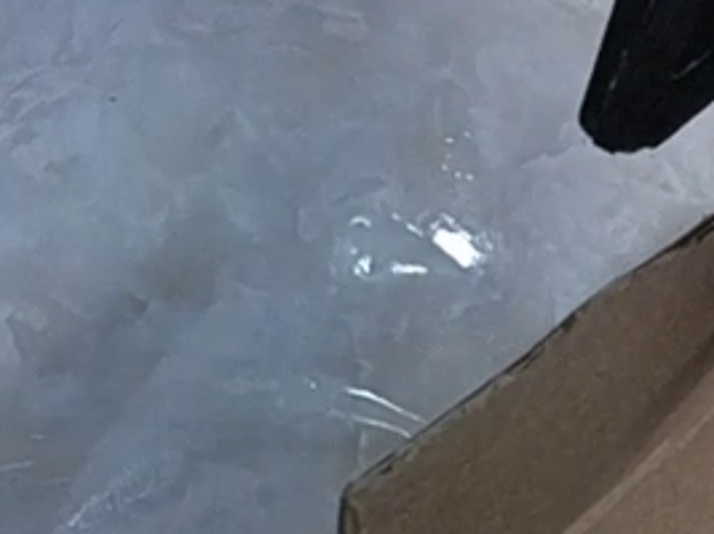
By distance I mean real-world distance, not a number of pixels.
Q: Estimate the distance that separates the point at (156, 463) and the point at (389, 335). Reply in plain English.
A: The straight-line distance between the point at (156, 463) and the point at (389, 335) is 0.073 meters.
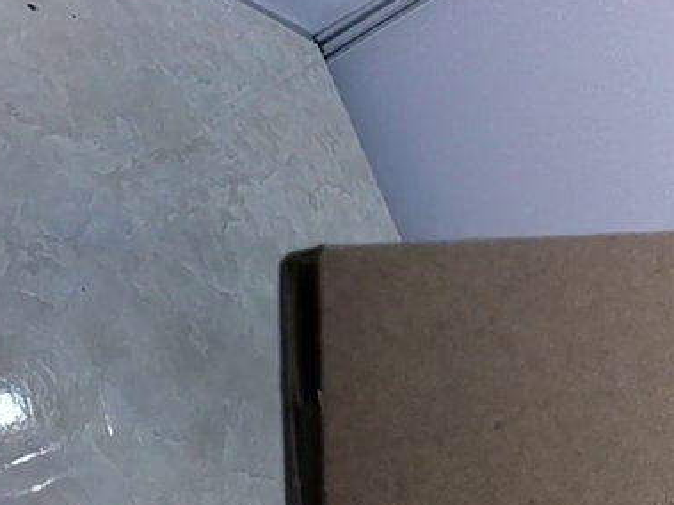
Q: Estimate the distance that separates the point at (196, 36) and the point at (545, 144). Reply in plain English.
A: The straight-line distance between the point at (196, 36) and the point at (545, 144) is 0.422 meters.
